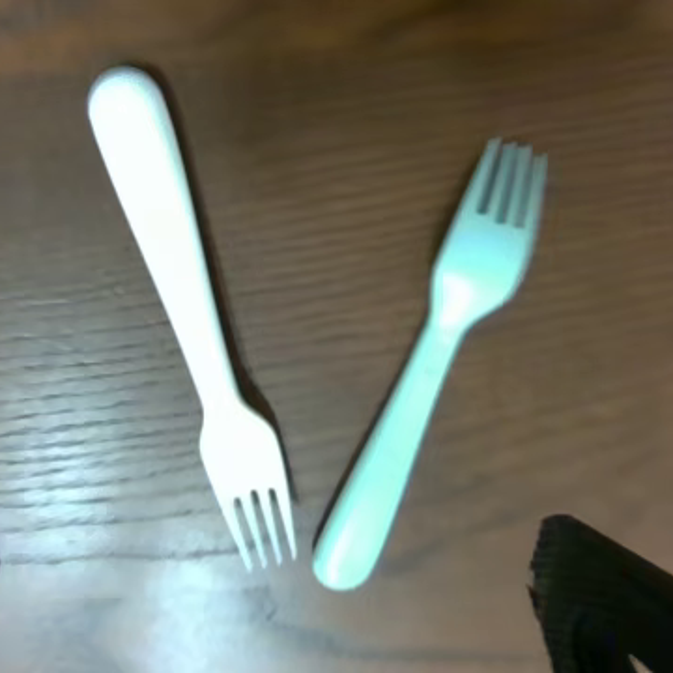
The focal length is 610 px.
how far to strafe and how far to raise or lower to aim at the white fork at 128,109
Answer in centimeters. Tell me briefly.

Slide 3.8 cm to the left and 5.8 cm up.

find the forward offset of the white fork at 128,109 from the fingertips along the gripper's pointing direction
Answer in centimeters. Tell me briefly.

Estimated 11.2 cm.

